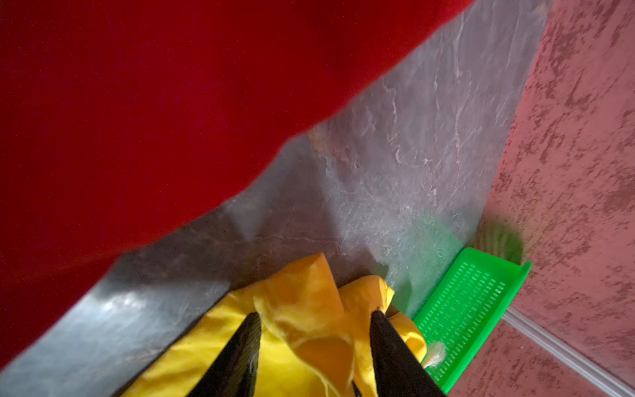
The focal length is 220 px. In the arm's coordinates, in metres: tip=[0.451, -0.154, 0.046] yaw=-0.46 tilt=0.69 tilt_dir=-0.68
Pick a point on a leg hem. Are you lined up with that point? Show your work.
Leg hem: at (309, 285)
Where the gripper would land if lowered straight down: (313, 326)
Error right in the picture ≈ 0.006 m
Error up in the picture ≈ 0.010 m
Picture right, in the arm's axes = (cos(yaw), sin(yaw)) = (cos(-0.46), sin(-0.46)) = (0.896, -0.444)
Picture up, in the arm's axes = (-sin(yaw), cos(yaw)) = (0.444, 0.896)
Move = error right × picture right + error up × picture up = 0.006 × (0.896, -0.444) + 0.010 × (0.444, 0.896) = (0.010, 0.006) m
Goal = tip + move = (0.451, -0.154) + (0.010, 0.006) = (0.461, -0.148) m
Distance to move = √(0.010² + 0.006²) = 0.012 m
Lined up (within 0.02 m)? 0.012 < 0.02, so yes
